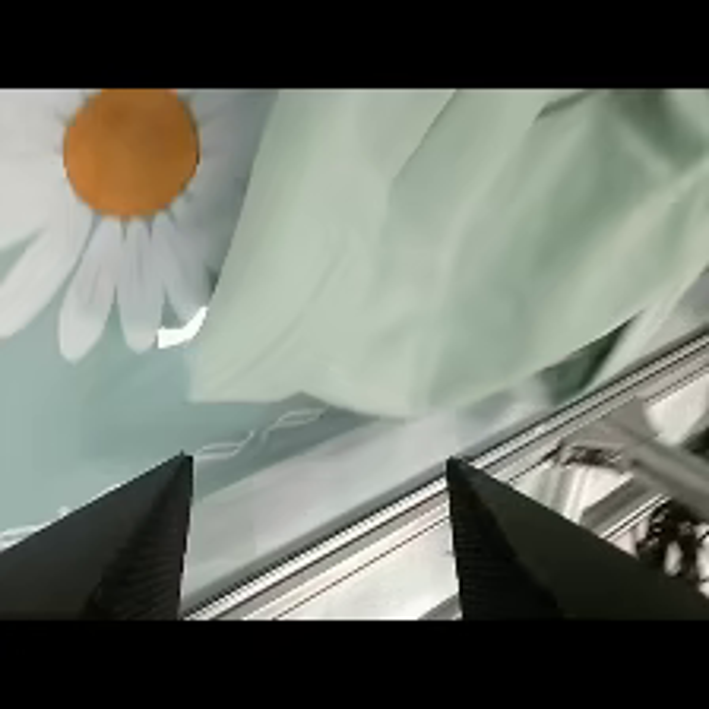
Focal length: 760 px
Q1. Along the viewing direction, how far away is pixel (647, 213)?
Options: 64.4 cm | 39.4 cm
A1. 39.4 cm

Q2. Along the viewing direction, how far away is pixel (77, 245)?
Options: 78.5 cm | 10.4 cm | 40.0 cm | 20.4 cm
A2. 20.4 cm

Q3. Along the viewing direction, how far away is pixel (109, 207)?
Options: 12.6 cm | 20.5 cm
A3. 20.5 cm

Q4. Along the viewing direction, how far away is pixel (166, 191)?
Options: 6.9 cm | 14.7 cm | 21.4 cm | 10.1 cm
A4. 21.4 cm

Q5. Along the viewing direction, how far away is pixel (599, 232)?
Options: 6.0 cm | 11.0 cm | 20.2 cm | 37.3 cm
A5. 37.3 cm

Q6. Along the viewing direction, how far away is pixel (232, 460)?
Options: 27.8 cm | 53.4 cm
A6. 27.8 cm

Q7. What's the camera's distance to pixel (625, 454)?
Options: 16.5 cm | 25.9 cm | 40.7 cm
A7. 40.7 cm

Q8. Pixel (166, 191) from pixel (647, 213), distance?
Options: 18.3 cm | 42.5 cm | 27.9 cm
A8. 27.9 cm

